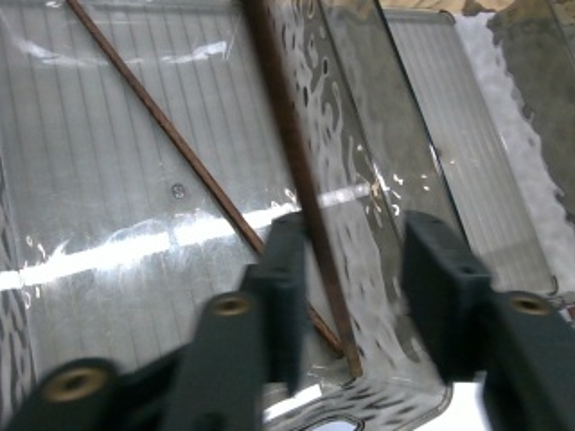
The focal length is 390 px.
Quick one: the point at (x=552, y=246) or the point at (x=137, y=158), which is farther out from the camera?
Seen from the camera, of the point at (x=137, y=158) and the point at (x=552, y=246) the further one is the point at (x=552, y=246).
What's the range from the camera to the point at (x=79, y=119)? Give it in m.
The range from the camera to the point at (x=79, y=119) is 0.211 m.
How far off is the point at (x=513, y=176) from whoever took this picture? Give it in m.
In camera coordinates, the point at (x=513, y=176) has a depth of 0.301 m.
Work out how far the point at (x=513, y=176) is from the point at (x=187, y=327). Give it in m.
The direct distance between the point at (x=513, y=176) and the point at (x=187, y=327) works out to 0.269 m.
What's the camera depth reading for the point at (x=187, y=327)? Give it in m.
The point at (x=187, y=327) sits 0.199 m from the camera.
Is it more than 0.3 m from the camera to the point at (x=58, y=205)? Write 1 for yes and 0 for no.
0
